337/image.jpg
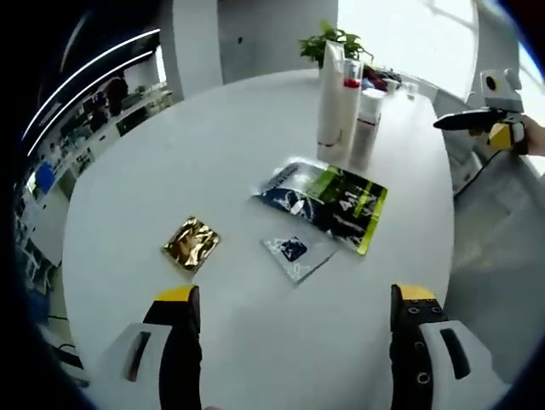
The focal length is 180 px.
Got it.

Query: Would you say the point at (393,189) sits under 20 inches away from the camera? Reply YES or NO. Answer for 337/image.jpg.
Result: YES.
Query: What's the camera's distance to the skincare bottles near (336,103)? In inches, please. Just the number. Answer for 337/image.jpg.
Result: 7.9
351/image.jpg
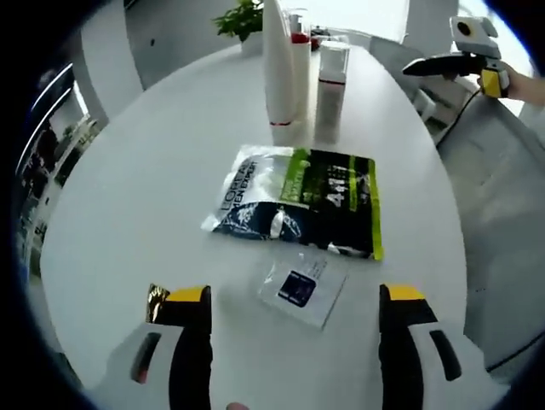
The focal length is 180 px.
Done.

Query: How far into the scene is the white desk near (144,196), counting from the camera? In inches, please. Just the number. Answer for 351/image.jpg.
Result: 7.0
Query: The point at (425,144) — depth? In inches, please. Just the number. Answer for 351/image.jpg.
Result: 8.7
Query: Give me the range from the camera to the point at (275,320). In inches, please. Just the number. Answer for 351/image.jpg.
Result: 4.6
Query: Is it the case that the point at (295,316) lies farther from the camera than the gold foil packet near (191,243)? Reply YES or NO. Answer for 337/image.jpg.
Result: NO.
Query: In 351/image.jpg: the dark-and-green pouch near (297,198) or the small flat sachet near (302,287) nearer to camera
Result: small flat sachet
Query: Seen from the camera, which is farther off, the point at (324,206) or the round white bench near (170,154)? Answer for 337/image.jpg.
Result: round white bench near (170,154)
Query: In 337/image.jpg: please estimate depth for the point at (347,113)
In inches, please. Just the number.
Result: 9.3
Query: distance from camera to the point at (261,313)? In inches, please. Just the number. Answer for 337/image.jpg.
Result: 5.6
